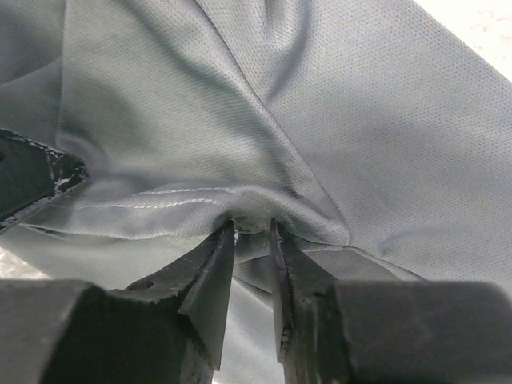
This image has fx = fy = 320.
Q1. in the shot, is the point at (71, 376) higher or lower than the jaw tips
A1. Lower.

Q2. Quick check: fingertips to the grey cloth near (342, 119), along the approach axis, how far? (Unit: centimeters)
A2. 3.0 cm.

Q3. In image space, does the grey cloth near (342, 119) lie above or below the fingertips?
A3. Above.

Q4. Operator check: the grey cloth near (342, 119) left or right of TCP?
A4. Right.

